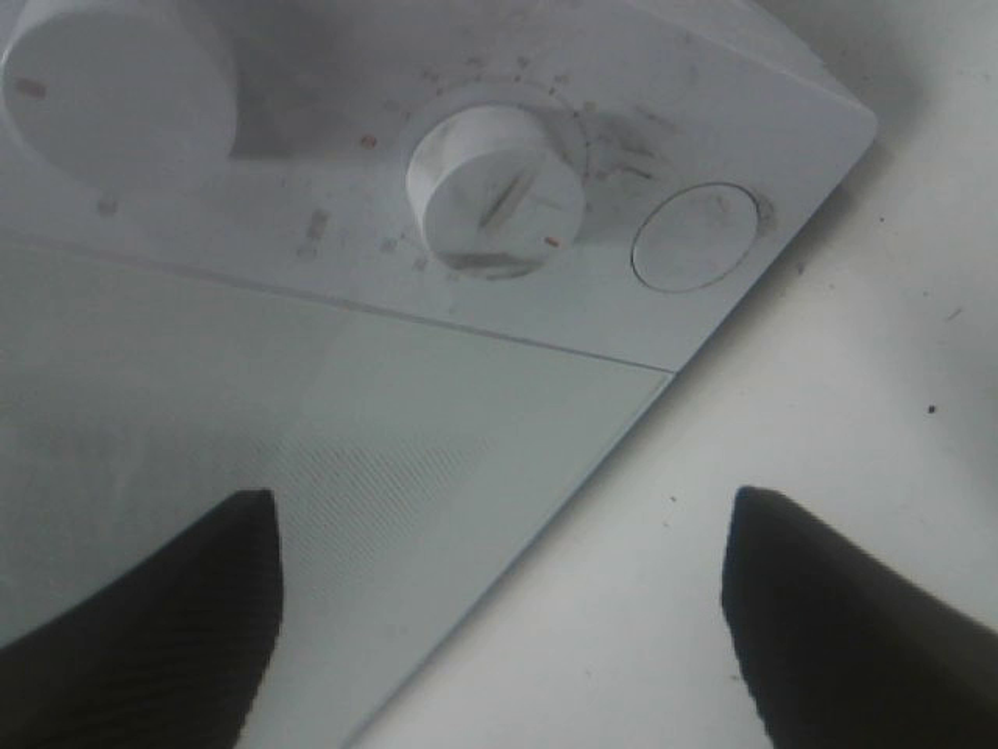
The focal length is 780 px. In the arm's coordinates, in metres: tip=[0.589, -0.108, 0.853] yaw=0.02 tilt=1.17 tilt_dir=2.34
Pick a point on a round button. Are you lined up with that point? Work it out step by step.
Round button: pixel (694, 241)
Going straight down, the gripper lands at: (939, 585)
Error right in the picture: about -0.021 m
Error up in the picture: about 0.086 m
Picture right, in the arm's axes = (cos(yaw), sin(yaw)) = (cos(0.02), sin(0.02)) = (1.000, 0.020)
Picture up, in the arm's axes = (-sin(yaw), cos(yaw)) = (-0.020, 1.000)
Move = error right * picture right + error up * picture up = -0.021 * (1.000, 0.020) + 0.086 * (-0.020, 1.000) = (-0.023, 0.086) m
Goal = tip + move = (0.589, -0.108) + (-0.023, 0.086) = (0.566, -0.022) m
Length of the move = sqrt((-0.023)^2 + 0.086^2) = 0.089 m
Lined up (within 0.02 m)? 0.089 >= 0.02, so no
